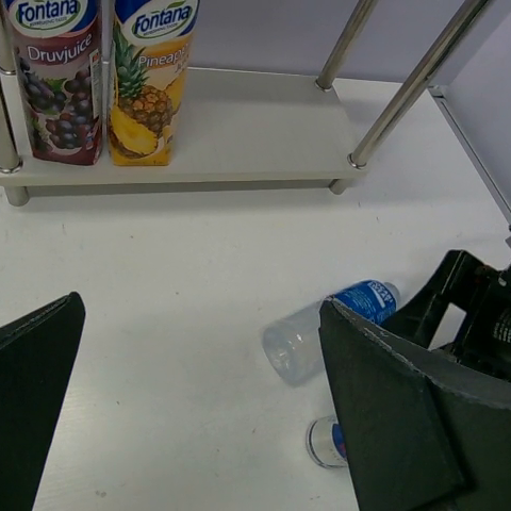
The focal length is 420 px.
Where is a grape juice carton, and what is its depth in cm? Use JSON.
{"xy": [55, 32], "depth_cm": 33.3}
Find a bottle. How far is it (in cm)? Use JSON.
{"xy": [326, 446], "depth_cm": 44.3}
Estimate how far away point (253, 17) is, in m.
0.656
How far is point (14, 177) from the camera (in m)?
0.460
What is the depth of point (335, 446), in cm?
43.0
